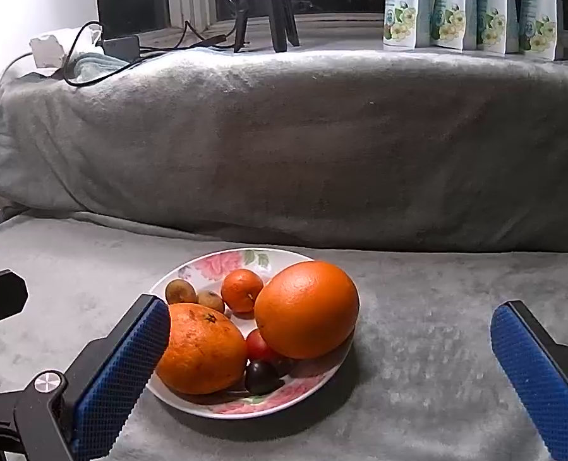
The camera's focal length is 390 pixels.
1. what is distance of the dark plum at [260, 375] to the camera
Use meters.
Around 0.250 m
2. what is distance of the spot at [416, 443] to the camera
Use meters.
Around 0.213 m
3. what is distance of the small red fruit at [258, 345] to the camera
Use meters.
Around 0.270 m
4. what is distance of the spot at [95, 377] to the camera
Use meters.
Around 0.078 m
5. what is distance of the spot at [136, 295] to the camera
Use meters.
Around 0.370 m
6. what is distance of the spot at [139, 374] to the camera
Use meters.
Around 0.095 m
